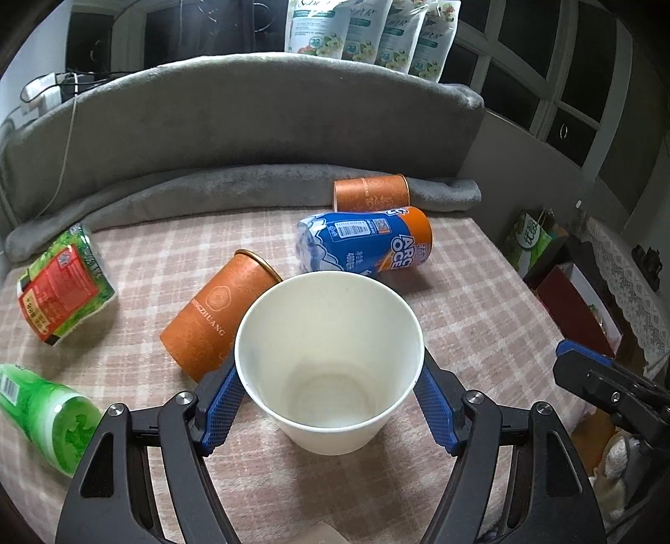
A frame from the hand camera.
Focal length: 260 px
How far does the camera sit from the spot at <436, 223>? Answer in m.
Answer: 0.362 meters or so.
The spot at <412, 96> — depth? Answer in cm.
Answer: About 28.4 centimeters.
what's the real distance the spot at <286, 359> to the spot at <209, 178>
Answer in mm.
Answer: Estimated: 256 millimeters.
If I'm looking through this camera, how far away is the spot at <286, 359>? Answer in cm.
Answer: The camera is 13.8 centimeters from the spot at <286, 359>.
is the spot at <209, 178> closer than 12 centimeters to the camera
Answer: nope
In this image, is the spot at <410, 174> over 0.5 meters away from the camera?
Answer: nope
